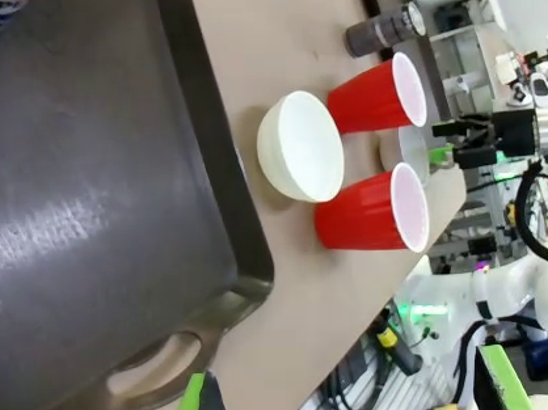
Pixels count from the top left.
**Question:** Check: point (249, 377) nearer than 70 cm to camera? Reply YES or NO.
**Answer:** YES

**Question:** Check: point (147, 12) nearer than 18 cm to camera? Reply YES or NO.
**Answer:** NO

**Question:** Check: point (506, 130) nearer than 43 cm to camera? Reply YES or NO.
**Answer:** NO

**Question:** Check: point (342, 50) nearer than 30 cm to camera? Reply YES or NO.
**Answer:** NO

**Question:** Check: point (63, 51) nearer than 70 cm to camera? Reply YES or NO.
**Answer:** YES

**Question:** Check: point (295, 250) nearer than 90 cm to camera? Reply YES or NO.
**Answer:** YES

